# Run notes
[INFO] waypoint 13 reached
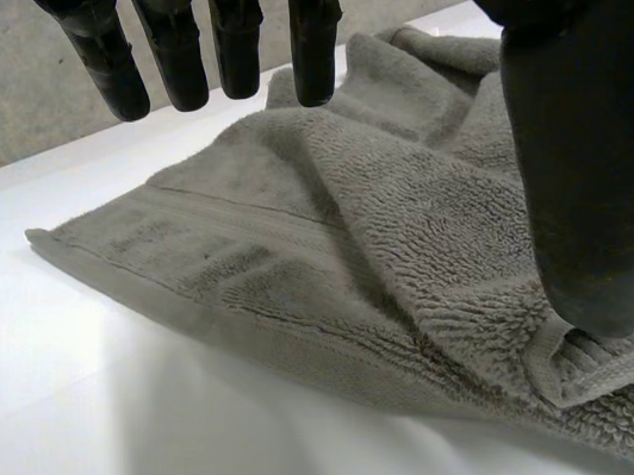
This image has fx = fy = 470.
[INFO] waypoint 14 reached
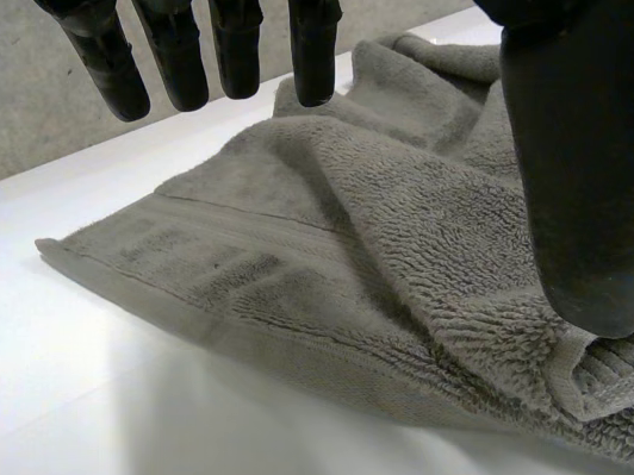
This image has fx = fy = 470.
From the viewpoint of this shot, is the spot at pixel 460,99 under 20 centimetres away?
No

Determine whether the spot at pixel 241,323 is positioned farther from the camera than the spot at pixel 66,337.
No

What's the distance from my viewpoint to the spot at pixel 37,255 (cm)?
36.1 centimetres

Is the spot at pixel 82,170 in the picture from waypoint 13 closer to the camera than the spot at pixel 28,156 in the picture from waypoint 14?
Yes

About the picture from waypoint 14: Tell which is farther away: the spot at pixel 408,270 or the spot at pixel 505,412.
The spot at pixel 408,270

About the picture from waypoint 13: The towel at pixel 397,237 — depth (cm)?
17.8 centimetres

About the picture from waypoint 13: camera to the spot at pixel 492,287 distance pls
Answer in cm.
13.8 centimetres

